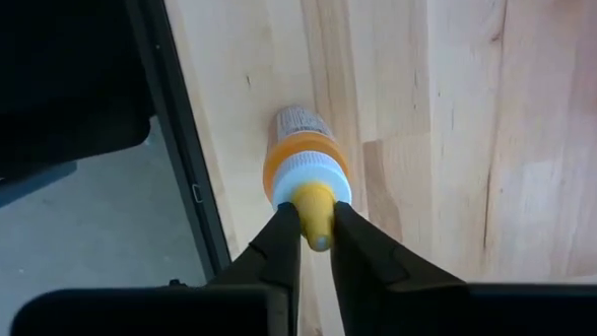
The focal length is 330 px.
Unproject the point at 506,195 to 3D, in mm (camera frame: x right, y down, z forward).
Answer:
(140, 19, 226)

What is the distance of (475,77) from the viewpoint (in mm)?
197

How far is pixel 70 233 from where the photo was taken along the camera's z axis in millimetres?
1054

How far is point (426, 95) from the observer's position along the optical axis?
0.198 metres

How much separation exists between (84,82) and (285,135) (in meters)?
0.271

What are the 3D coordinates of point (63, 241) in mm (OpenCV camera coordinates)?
(-775, 241, 1062)

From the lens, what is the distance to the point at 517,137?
0.697 feet

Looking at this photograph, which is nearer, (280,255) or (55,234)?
(280,255)

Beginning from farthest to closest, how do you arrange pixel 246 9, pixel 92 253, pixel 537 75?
pixel 92 253
pixel 537 75
pixel 246 9

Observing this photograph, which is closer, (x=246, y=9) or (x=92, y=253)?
(x=246, y=9)

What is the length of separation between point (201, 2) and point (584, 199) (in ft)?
0.915

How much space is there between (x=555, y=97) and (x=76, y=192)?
3.857ft

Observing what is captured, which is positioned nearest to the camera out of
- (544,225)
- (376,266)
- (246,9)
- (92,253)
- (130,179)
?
(376,266)

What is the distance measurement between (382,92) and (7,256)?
1380 millimetres

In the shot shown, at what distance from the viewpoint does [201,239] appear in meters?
0.216

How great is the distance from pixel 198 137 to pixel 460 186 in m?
0.171

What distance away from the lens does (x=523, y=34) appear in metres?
0.191

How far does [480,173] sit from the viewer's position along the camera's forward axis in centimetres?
21.9

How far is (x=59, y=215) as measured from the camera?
1031mm

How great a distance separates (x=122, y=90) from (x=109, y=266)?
0.987 meters

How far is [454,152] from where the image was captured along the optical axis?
8.36 inches

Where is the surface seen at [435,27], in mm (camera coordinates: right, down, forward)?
(76, -79, 186)

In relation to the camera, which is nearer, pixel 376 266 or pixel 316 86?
pixel 376 266
